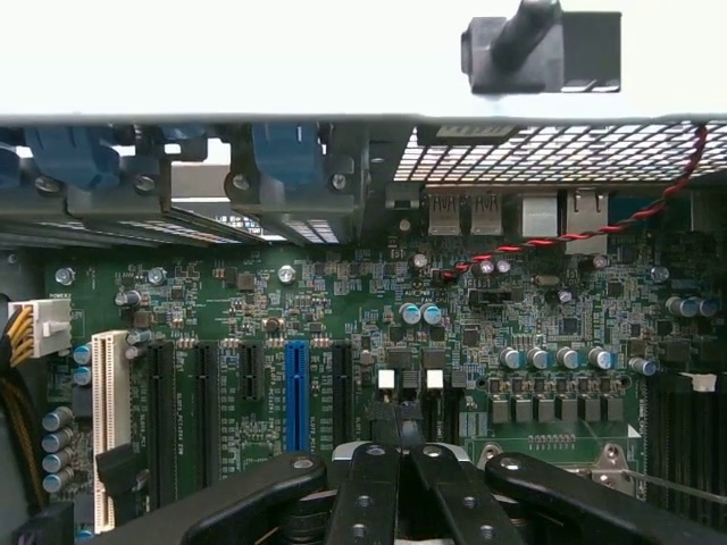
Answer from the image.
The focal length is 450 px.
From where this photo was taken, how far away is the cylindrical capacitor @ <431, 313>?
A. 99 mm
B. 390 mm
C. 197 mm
C. 197 mm
